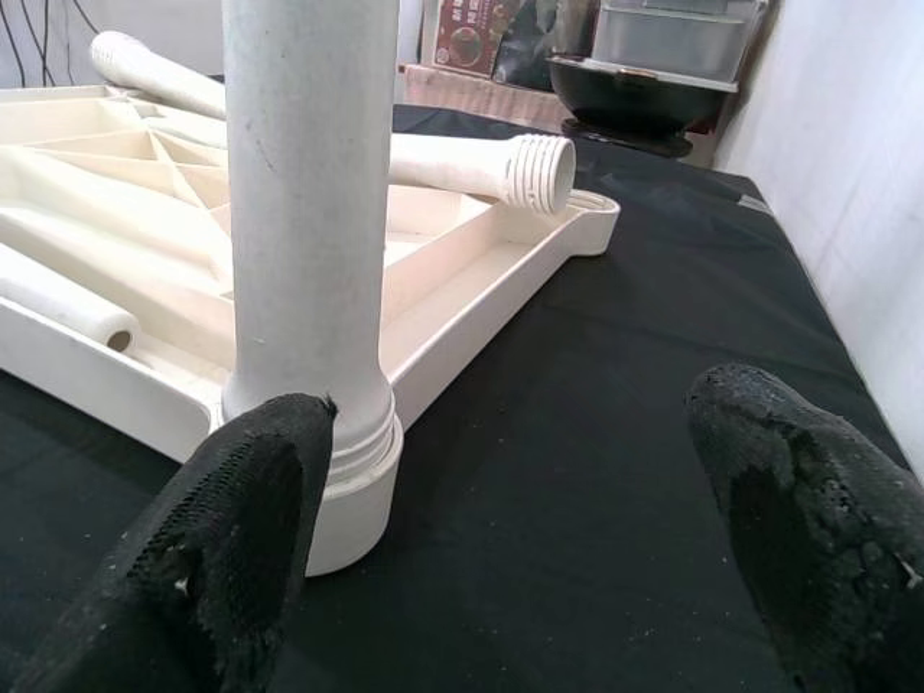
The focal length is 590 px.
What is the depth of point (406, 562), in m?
0.182
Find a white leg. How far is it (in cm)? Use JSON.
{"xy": [309, 65], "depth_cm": 11.3}
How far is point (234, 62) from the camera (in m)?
0.116
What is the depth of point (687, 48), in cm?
101.6
